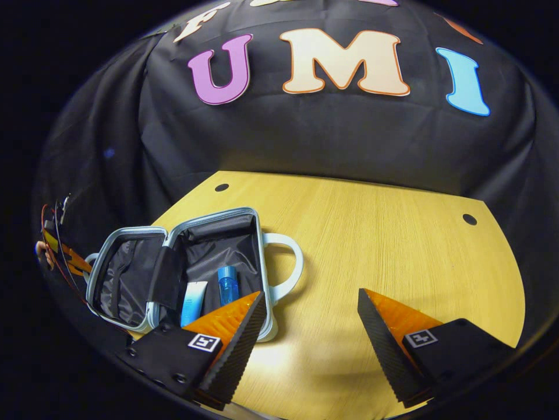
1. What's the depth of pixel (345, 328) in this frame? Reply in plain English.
The range from the camera to pixel (345, 328) is 23.6 cm.
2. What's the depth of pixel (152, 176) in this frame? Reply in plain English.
The range from the camera to pixel (152, 176) is 94.1 cm.
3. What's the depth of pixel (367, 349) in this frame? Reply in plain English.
The range from the camera to pixel (367, 349) is 19.1 cm.
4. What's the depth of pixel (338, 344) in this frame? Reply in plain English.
The range from the camera to pixel (338, 344) is 21.4 cm.
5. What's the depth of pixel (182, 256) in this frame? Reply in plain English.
The range from the camera to pixel (182, 256) is 37.2 cm.
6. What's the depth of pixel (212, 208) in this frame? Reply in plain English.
The range from the camera to pixel (212, 208) is 58.9 cm.
